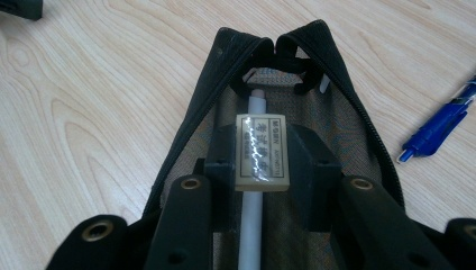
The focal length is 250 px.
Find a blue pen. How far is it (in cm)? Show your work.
Location: (440, 127)
Opposite edges: (434, 115), (451, 131)
Apparent size = sqrt((451 - 434)^2 + (131 - 115)^2) = 23 px
Physical size ≈ 1.5 cm
Depth = focal length * physical size / apparent size = 250 * 1.5 / 23 = 16.3 cm
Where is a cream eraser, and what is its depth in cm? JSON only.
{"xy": [262, 152], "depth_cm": 10.5}
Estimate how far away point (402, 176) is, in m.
0.157
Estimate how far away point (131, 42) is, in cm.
22.0
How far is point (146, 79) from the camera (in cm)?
20.3
